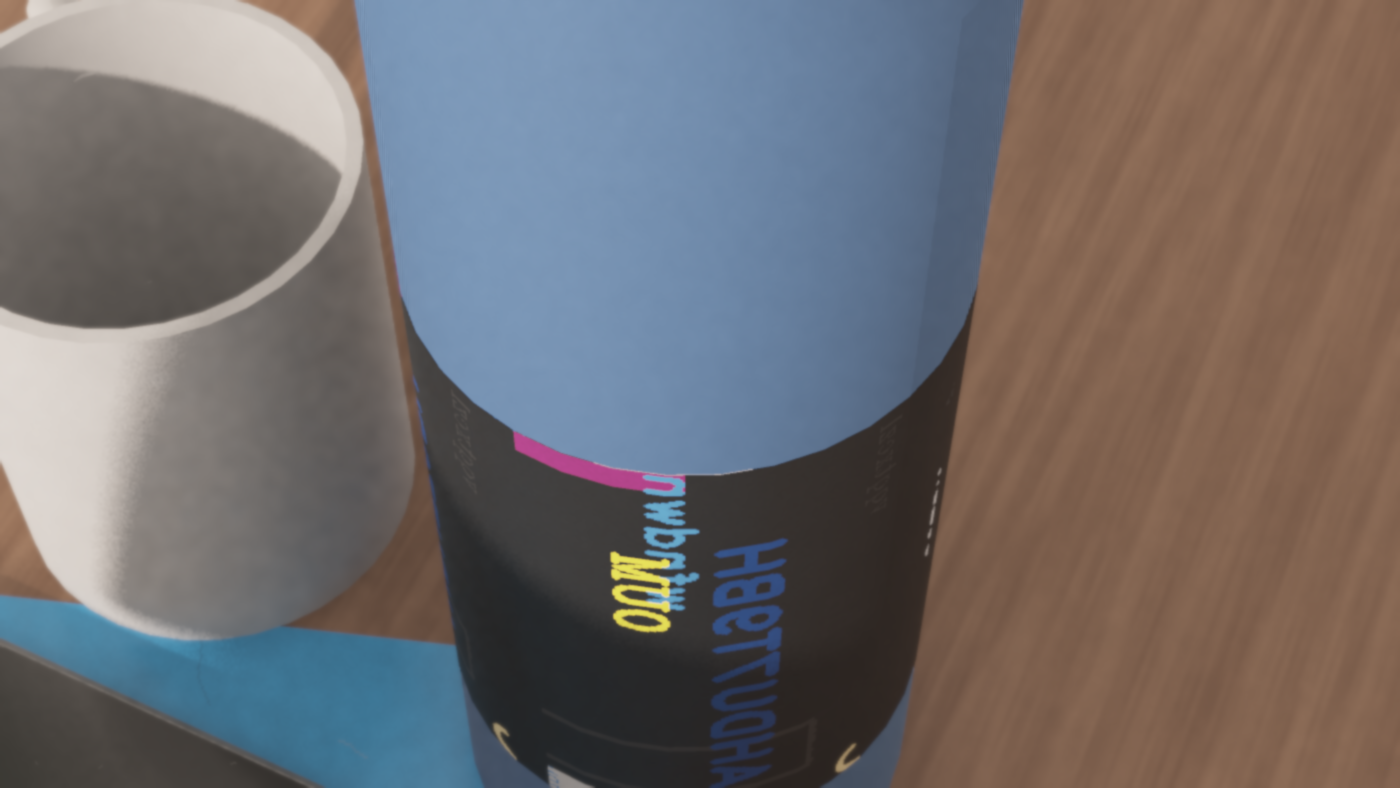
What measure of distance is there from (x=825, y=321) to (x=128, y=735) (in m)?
0.22

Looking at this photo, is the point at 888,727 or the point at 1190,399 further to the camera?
the point at 1190,399

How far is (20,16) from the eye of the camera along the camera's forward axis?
23.65 inches

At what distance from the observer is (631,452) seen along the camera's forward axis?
338 millimetres

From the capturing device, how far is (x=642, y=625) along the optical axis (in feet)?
1.24

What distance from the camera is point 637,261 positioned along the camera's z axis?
302mm

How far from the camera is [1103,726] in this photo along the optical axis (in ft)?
1.61

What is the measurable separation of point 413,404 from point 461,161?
0.784 ft

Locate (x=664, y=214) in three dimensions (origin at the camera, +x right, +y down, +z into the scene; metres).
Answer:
(-0.004, -0.022, 0.293)

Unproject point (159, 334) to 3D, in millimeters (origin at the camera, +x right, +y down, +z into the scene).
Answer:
(-92, -10, 417)

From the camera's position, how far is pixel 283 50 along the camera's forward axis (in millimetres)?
460

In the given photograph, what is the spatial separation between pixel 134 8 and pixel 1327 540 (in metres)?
0.27

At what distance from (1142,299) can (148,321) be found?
222 millimetres

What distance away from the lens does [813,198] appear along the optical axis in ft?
0.97

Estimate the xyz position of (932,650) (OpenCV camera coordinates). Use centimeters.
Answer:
(4.8, 5.3, 50.1)

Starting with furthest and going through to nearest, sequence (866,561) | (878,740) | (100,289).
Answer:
(100,289), (878,740), (866,561)

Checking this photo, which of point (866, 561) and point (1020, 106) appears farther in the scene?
point (1020, 106)

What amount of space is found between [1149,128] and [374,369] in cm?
21.1

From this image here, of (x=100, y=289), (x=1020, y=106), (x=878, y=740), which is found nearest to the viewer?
(x=878, y=740)

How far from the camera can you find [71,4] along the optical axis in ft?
1.51

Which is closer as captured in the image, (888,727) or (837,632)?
(837,632)

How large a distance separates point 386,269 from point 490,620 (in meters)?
0.17

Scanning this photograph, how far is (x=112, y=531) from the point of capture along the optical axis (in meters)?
0.47
